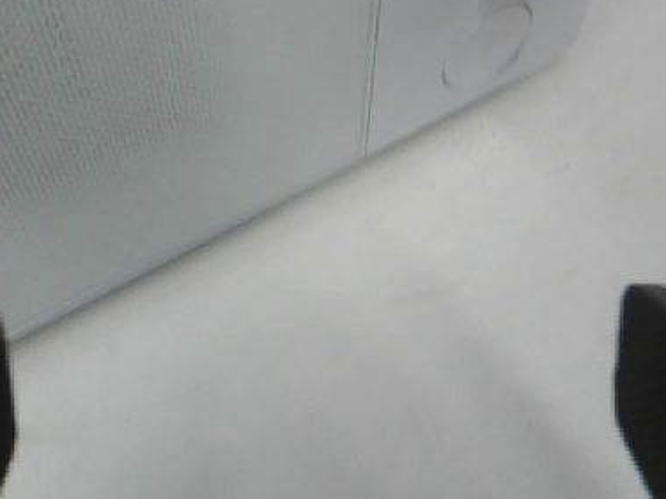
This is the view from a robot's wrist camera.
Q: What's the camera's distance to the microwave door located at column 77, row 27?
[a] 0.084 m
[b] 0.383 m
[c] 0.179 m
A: [c]
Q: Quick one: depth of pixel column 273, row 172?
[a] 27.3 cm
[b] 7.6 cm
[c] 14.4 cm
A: [a]
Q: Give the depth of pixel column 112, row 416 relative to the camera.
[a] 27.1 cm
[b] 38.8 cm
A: [a]
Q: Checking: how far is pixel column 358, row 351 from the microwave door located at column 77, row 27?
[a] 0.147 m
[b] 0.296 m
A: [a]
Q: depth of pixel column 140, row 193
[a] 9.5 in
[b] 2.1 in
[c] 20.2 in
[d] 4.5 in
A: [a]
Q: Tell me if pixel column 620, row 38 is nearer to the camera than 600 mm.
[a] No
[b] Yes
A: [b]
